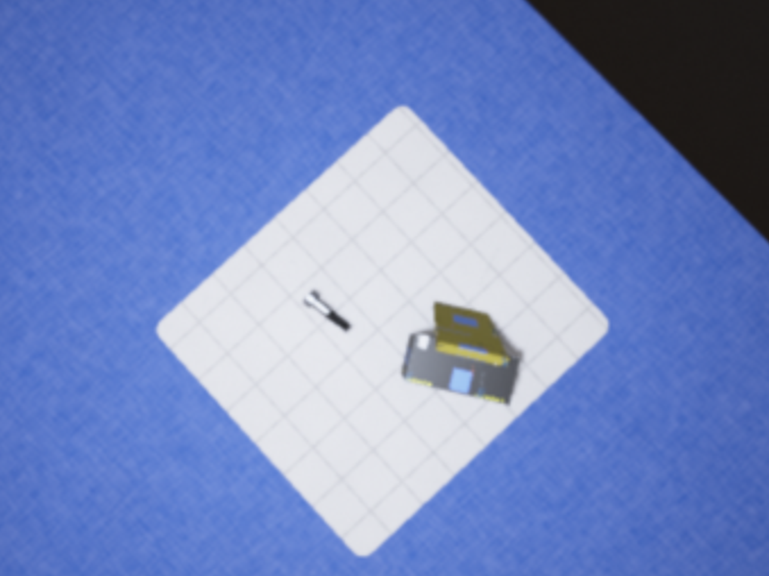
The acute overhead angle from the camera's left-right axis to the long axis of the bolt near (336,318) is 39°.
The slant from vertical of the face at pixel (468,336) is 17°.
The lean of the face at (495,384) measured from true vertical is 90°.
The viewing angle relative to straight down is 4°.
